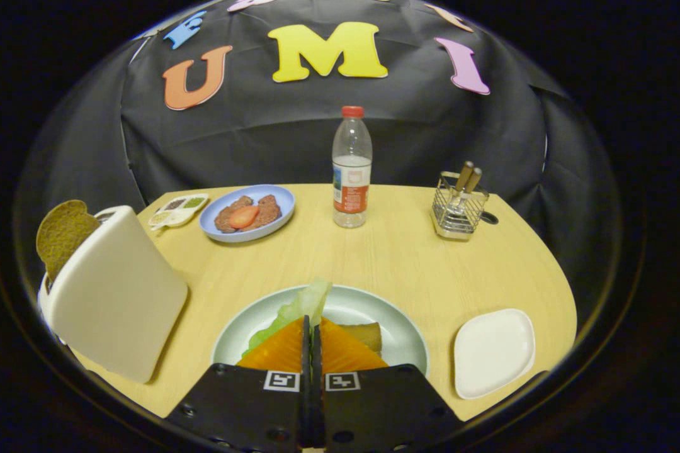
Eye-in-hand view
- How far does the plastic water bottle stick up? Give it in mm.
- 221 millimeters.
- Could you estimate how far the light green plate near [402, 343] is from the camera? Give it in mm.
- 163 millimeters.
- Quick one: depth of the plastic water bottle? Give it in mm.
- 283 millimeters.
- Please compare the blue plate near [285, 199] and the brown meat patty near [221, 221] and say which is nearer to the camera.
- The brown meat patty.
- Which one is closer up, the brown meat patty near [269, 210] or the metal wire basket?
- The metal wire basket.
